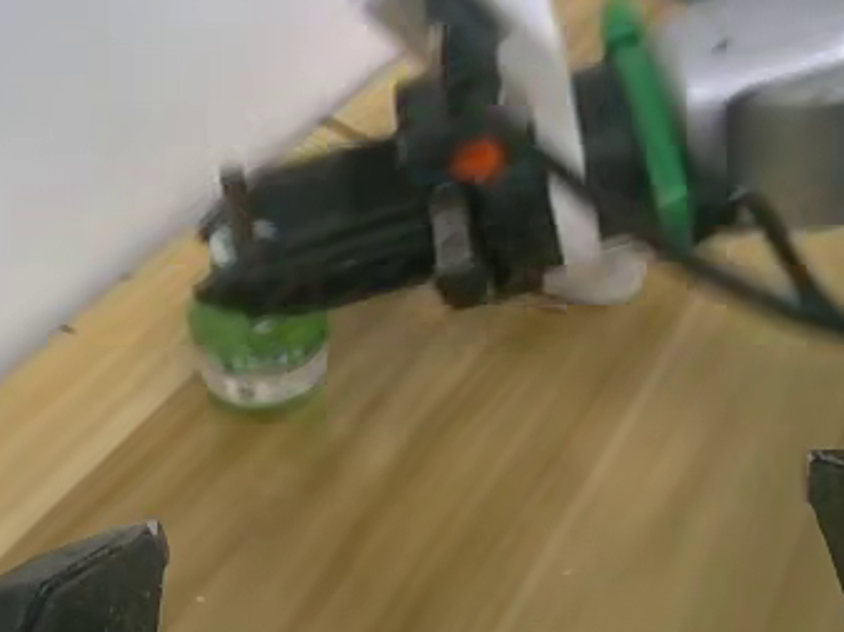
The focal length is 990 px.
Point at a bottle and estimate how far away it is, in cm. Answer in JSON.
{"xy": [260, 350], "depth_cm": 30.2}
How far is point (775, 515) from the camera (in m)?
0.312
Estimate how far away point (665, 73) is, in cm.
24.2
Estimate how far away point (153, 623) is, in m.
0.101
